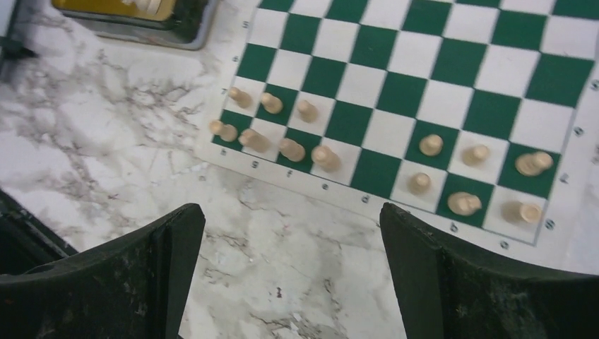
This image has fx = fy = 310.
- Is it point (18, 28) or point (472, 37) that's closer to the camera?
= point (472, 37)
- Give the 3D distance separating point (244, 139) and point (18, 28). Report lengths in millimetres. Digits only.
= 417
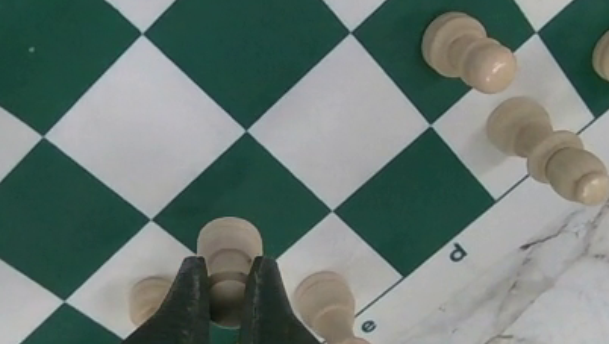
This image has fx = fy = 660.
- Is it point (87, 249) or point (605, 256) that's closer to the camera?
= point (87, 249)
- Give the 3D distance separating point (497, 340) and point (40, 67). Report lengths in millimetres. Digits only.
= 176
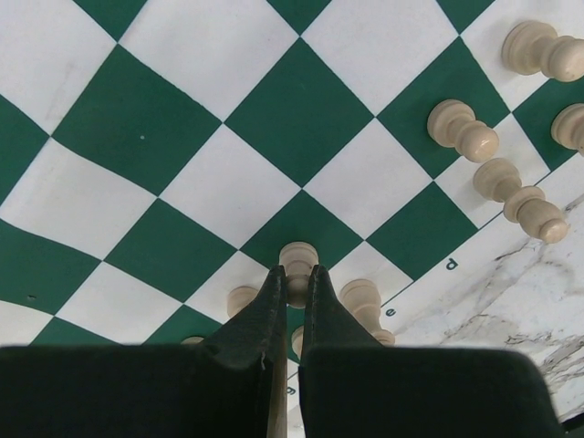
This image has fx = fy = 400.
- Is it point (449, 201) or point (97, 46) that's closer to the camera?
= point (97, 46)
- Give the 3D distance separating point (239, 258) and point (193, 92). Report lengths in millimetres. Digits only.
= 67
